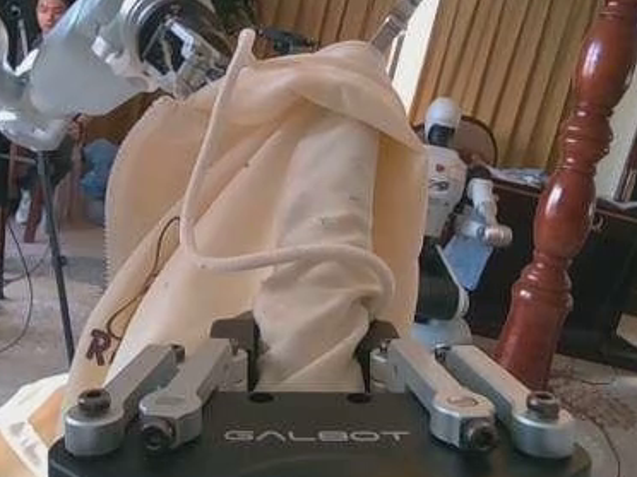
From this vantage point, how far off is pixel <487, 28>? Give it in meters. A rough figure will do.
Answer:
Approximately 5.40 m
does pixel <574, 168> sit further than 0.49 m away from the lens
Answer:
Yes
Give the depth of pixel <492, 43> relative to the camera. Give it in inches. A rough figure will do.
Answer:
Approximately 214 in
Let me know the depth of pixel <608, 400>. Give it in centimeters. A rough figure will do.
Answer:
Approximately 324 cm
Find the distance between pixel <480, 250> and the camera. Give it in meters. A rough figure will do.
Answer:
Approximately 3.17 m
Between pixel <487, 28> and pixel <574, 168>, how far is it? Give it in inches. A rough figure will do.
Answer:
Approximately 186 in
